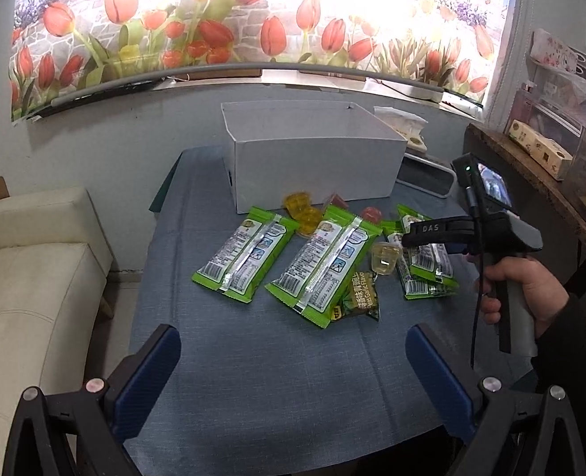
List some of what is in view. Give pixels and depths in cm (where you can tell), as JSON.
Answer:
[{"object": "pouch", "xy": [360, 299], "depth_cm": 29.0}, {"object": "cream sofa", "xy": [12, 295]}, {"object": "white box", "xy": [314, 170], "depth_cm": 39.8}]

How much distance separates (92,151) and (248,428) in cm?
78.6

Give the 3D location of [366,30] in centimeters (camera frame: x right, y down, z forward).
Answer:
(17.9, -51.6, 51.5)

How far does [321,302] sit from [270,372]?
0.089m

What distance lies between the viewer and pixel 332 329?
0.929 feet

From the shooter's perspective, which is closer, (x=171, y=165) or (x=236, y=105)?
(x=236, y=105)

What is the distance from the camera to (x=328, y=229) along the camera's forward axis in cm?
33.2

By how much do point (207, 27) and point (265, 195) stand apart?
42.7cm

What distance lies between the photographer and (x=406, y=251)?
34.5cm

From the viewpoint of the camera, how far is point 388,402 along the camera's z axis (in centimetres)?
22.4

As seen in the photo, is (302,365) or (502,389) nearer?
(502,389)

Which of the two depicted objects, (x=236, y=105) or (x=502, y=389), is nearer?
(x=502, y=389)

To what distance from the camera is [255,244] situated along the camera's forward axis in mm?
343

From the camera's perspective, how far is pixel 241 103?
1.568ft

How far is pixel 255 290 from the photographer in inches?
12.26

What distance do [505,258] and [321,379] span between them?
0.712ft

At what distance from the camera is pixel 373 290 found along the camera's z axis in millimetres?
297

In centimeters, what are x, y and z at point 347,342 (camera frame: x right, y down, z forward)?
(5.8, 11.1, 27.3)
